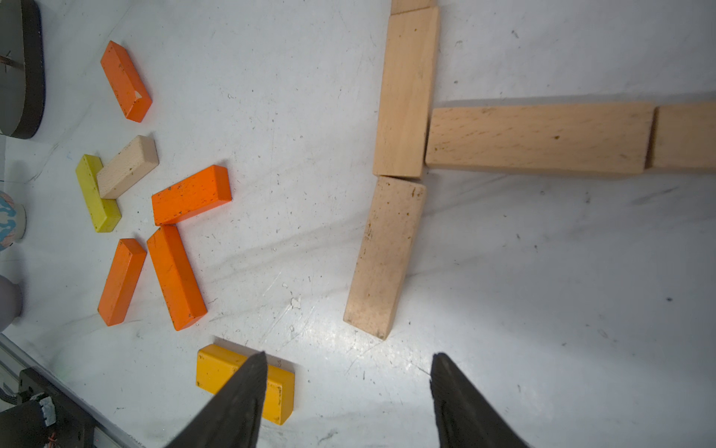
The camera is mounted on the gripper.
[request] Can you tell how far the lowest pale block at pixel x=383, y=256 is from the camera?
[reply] 15.0 centimetres
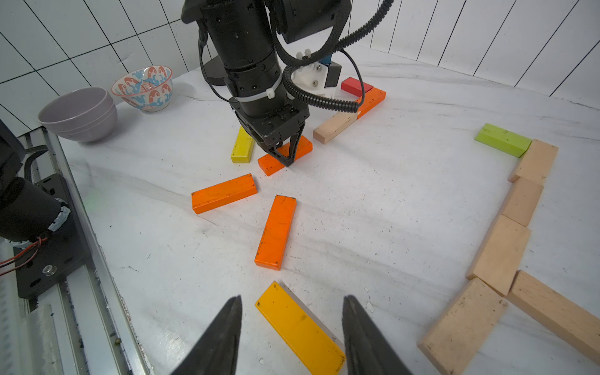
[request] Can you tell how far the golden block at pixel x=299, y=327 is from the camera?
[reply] 19.5 centimetres
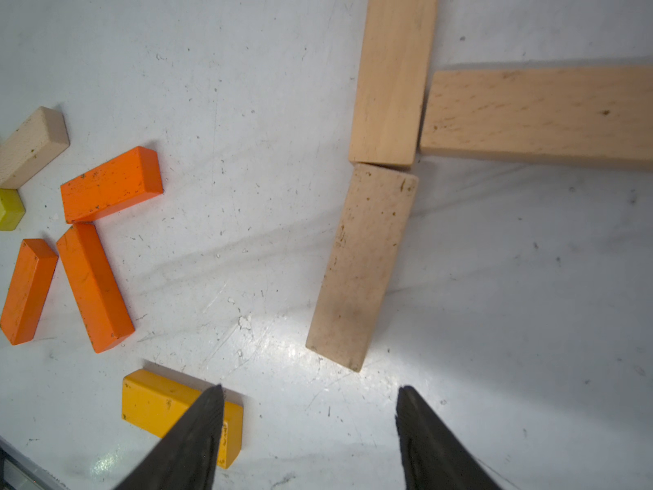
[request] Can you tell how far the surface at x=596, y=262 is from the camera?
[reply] 11.5 centimetres
